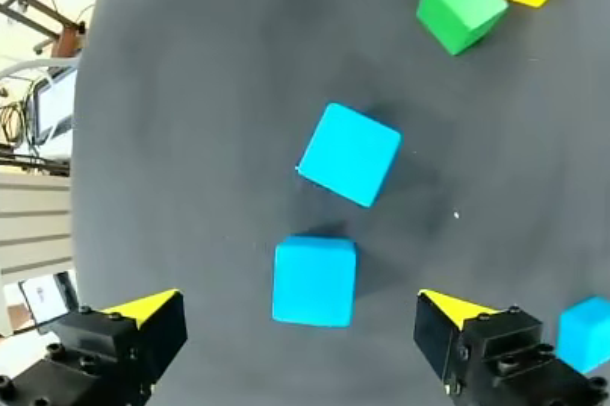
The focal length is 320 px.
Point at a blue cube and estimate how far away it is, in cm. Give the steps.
Pixel: (314, 279)
Opposite edges: (274, 279), (355, 283)
Size in pixels = sqrt((355 - 274)^2 + (283 - 279)^2) = 81 px
Actual size: about 3.0 cm
Depth = focal length * actual size / size in pixels = 320 * 3.0 / 81 = 11.9 cm
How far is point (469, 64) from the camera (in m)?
0.140
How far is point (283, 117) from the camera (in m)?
0.149
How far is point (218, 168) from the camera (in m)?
0.152
